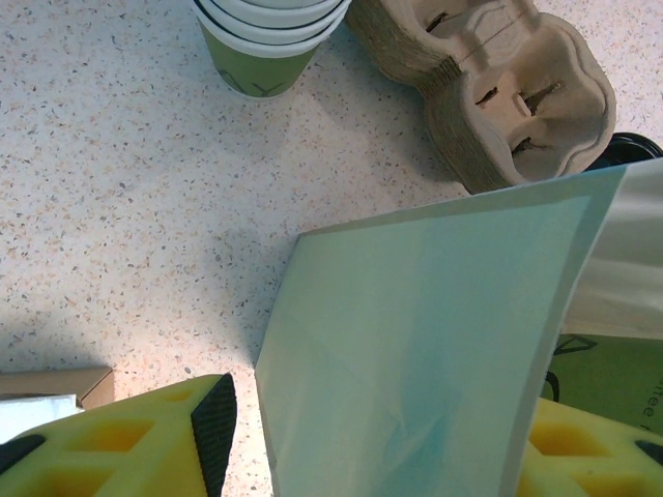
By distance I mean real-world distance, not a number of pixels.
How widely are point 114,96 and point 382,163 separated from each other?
0.671 feet

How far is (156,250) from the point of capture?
29.0cm

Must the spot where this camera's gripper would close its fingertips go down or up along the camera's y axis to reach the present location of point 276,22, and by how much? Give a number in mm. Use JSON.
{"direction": "up", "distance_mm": 135}

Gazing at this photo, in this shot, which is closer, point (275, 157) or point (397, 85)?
point (275, 157)

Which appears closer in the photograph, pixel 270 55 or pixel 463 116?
pixel 270 55

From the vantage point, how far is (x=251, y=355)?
1.004 feet

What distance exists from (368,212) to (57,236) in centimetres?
22.6

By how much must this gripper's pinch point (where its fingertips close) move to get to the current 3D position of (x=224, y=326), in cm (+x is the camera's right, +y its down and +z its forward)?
(-8.1, 2.5, 20.8)

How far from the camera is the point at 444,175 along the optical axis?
0.342m

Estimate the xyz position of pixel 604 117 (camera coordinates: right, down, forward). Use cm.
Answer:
(18.5, -8.9, 27.1)

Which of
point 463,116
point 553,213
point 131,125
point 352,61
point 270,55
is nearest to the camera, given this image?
point 553,213

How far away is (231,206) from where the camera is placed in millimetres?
302

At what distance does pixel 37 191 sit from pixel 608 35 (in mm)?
505

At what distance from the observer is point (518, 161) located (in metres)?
0.290

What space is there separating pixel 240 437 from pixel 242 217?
167mm

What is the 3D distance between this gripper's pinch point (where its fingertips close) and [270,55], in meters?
0.182

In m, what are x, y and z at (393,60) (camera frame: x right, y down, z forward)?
(0.041, -0.125, 0.267)

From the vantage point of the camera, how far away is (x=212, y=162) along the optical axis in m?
0.299

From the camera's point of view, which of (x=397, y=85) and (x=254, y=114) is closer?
(x=254, y=114)

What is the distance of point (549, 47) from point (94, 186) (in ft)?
1.072

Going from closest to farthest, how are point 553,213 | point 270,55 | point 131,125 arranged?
point 553,213, point 270,55, point 131,125

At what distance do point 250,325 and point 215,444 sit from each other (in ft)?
0.743

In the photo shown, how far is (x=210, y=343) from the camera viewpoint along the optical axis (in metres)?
0.299

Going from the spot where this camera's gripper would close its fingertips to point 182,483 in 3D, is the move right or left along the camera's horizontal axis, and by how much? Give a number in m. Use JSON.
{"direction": "left", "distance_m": 0.026}

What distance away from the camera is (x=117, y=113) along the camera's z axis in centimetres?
28.4

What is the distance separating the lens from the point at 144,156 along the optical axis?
0.945 feet

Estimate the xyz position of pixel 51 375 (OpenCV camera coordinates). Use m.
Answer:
(-0.184, 0.084, 0.262)
